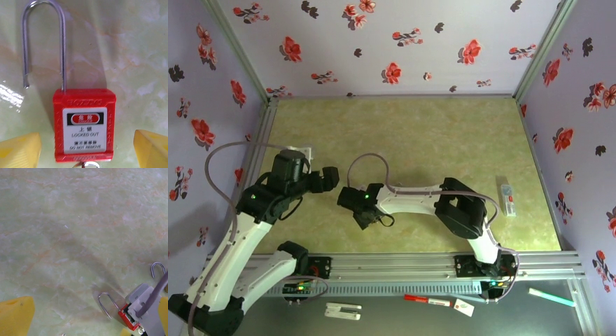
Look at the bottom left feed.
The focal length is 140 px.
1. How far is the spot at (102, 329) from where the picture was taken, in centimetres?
Approximately 29 cm.
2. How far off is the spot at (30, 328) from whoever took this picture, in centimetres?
Approximately 27 cm.
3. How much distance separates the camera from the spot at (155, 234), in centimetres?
Approximately 39 cm.
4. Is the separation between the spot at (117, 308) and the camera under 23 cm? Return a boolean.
False
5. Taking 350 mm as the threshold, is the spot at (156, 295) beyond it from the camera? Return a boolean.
False
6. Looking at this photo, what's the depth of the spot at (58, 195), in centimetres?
Approximately 37 cm.
